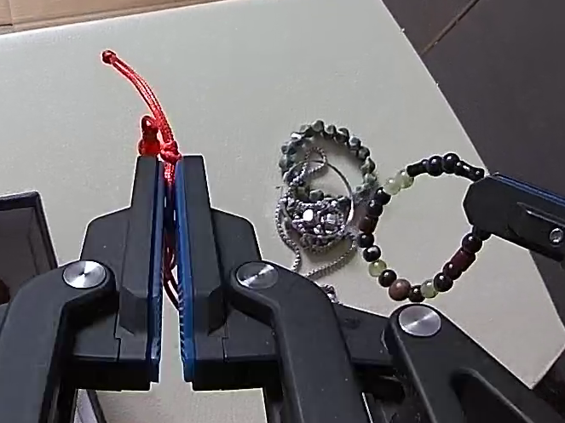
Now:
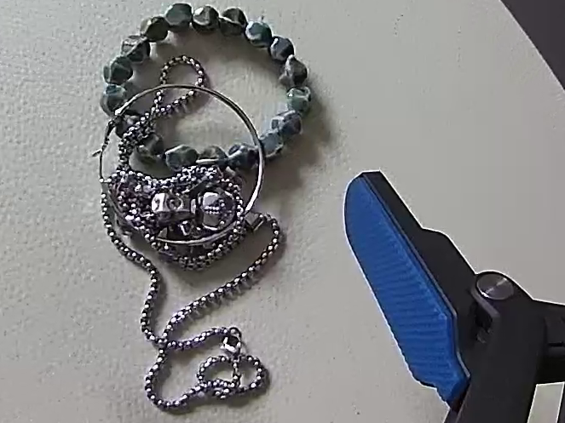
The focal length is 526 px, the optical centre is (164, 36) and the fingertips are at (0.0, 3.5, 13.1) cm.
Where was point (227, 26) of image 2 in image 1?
[340, 136]
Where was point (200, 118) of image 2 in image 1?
[324, 179]
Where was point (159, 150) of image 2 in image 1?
[307, 190]
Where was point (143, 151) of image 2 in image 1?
[299, 190]
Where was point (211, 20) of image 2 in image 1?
[333, 132]
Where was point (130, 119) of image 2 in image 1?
[295, 173]
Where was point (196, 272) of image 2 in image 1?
[317, 254]
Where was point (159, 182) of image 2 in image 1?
[308, 205]
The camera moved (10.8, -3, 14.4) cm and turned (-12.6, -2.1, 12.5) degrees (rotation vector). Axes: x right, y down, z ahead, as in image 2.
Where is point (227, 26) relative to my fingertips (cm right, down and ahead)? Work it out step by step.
In image 1: (340, 136)
Lens distortion: too large to triangulate
Depth by eye ≈ 17.6 cm
Right of the camera = (x − centre x) × depth ÷ focal length = (227 − 164) × 17.6 ÷ 526 = 2.1 cm
Down from the camera = (y − centre y) × depth ÷ focal length = (26 − 36) × 17.6 ÷ 526 = -0.3 cm
From the fingertips = (right, down, depth) − fingertips = (2.1, -0.3, 17.6) − (0.0, 3.5, 13.1) = (2.1, -3.8, 4.5) cm
Would closing now pinch that exact spot? no
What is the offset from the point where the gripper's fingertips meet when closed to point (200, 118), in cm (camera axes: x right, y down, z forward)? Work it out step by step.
In image 1: (324, 179)
Lens distortion: too large to triangulate
Depth by eye ≈ 16.9 cm
Right of the camera = (x − centre x) × depth ÷ focal length = (200 − 164) × 16.9 ÷ 526 = 1.2 cm
Down from the camera = (y − centre y) × depth ÷ focal length = (118 − 36) × 16.9 ÷ 526 = 2.6 cm
From the fingertips = (right, down, depth) − fingertips = (1.2, 2.6, 16.9) − (0.0, 3.5, 13.1) = (1.2, -0.9, 3.8) cm
Would closing now pinch that exact spot? no
